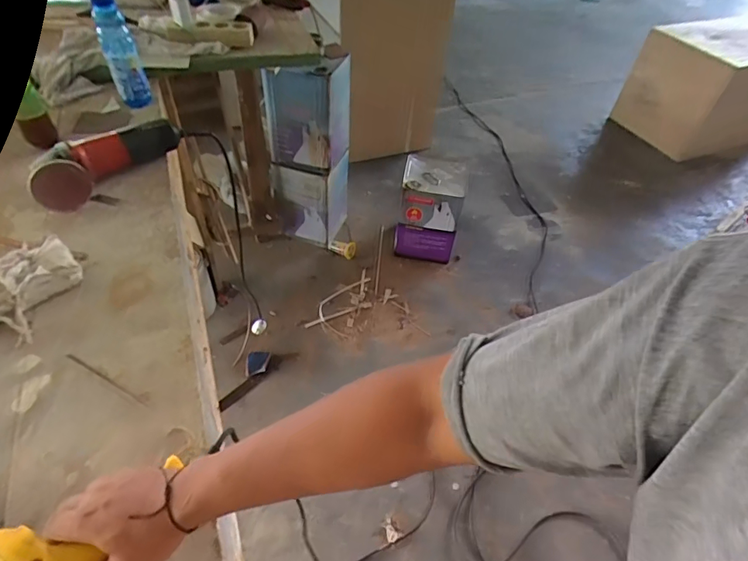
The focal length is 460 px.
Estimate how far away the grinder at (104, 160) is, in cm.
82.1
